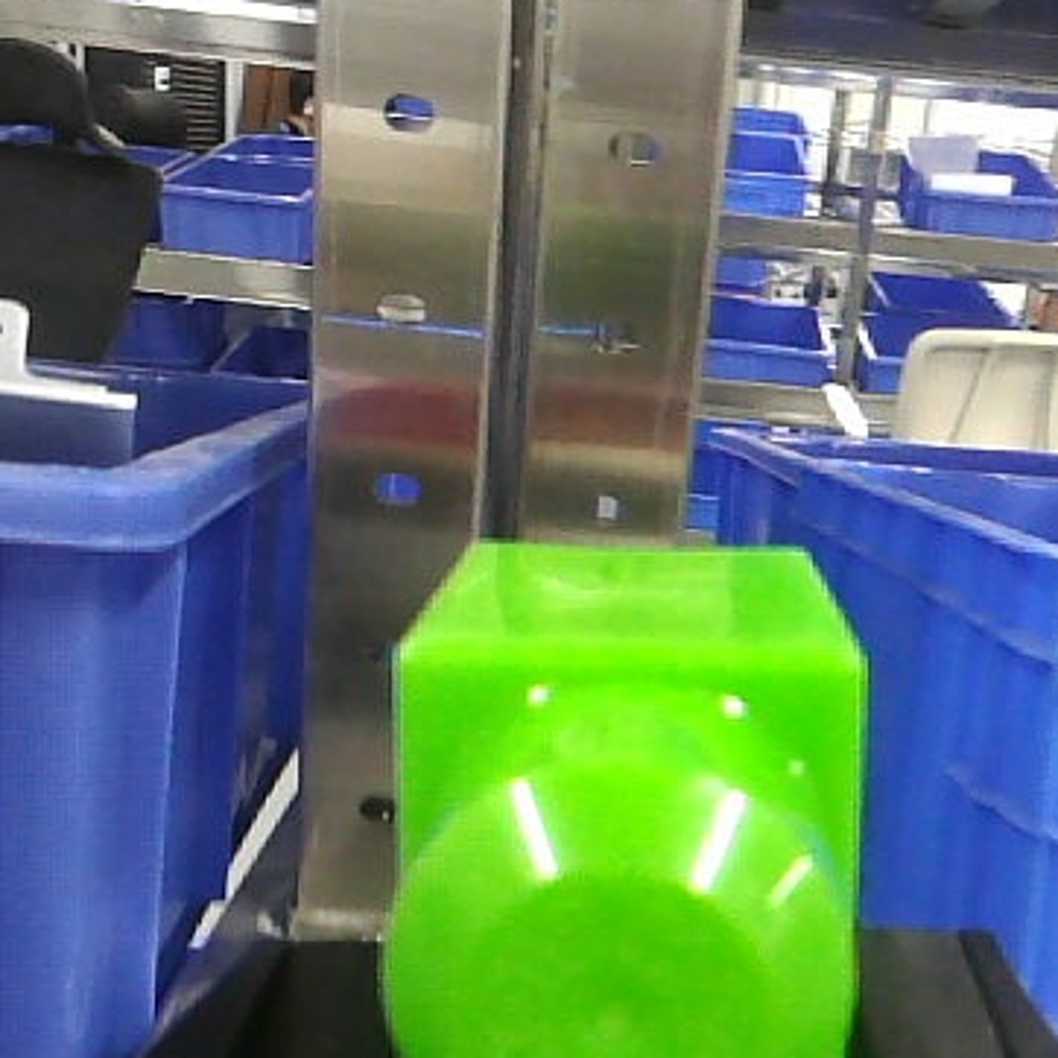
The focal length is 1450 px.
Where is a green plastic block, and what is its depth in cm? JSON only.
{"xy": [629, 775], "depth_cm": 8.9}
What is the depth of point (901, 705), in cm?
46.3
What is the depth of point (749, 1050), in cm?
8.7
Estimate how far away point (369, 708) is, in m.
0.410
